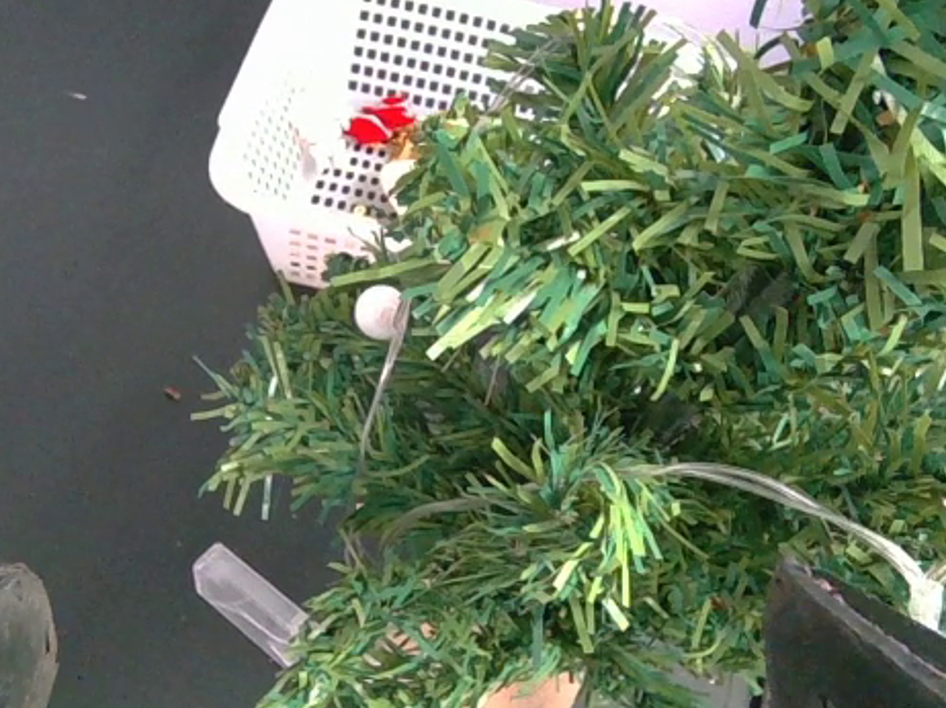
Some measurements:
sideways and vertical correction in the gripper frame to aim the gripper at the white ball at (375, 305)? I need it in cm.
1.2 cm to the left, then 2.2 cm down
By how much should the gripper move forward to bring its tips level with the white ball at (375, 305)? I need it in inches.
~5.5 in
